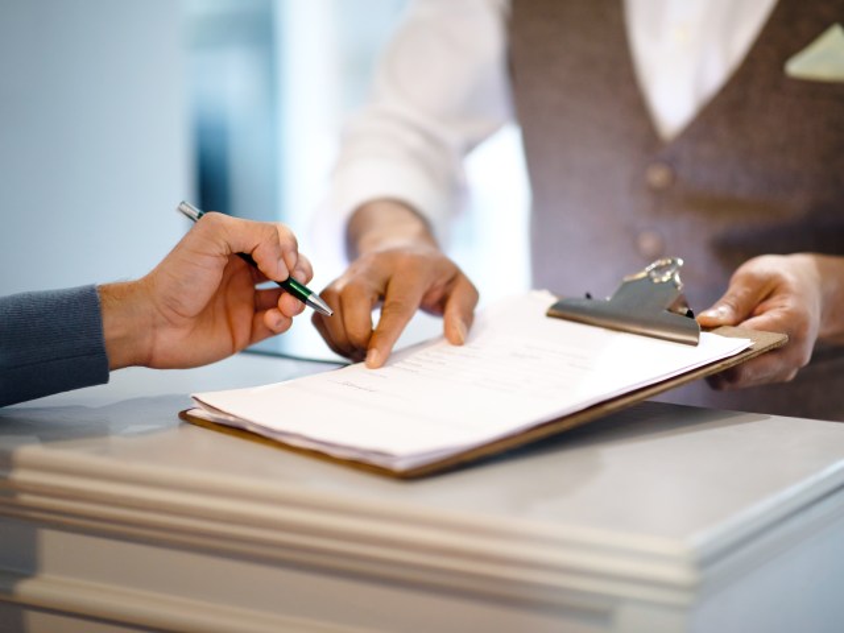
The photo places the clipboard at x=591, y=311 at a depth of 928mm.
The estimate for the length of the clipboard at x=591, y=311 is 364mm.
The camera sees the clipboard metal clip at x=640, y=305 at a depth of 909mm.
